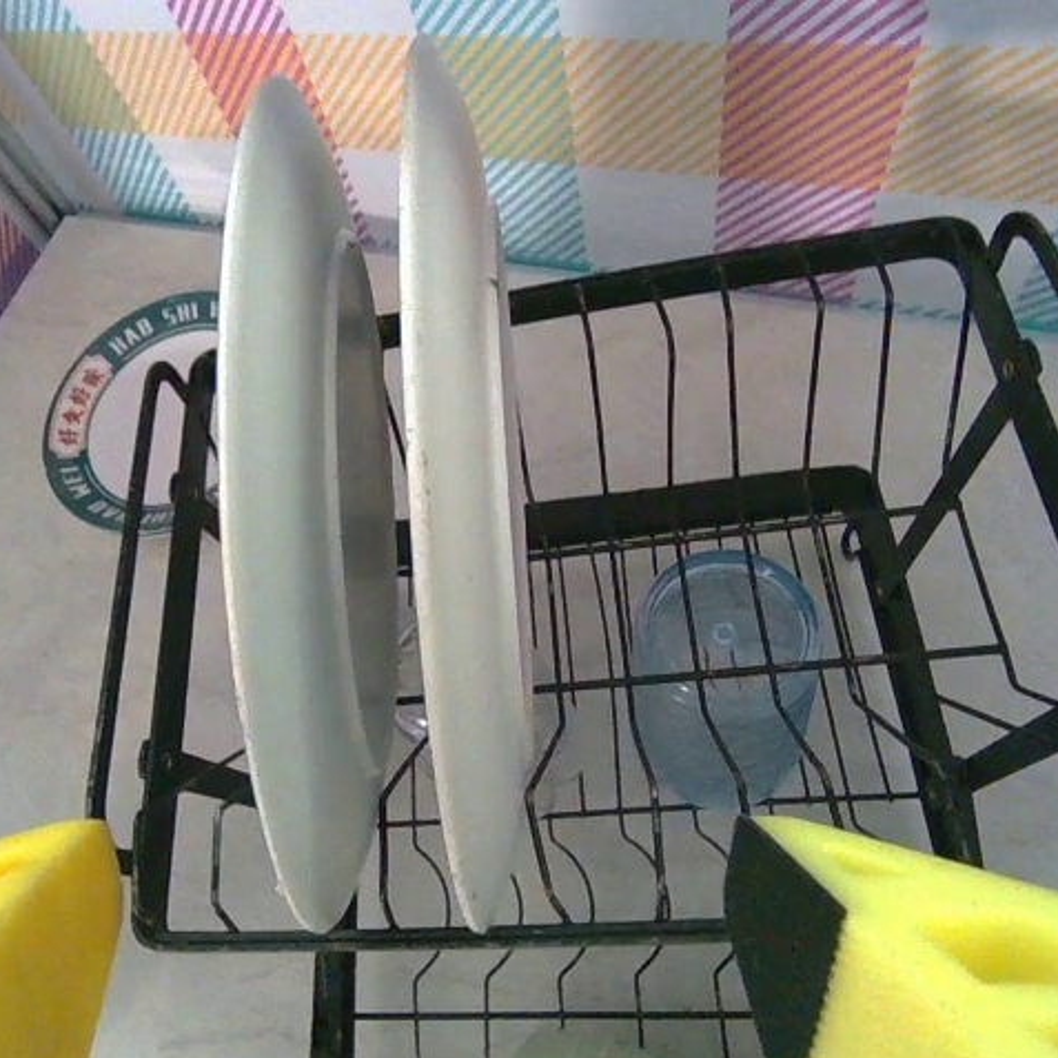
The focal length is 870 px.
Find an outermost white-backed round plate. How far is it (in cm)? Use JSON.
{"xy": [302, 444], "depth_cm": 14.7}
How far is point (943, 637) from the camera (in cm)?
44.9
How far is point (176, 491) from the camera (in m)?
0.31
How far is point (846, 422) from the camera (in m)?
0.51
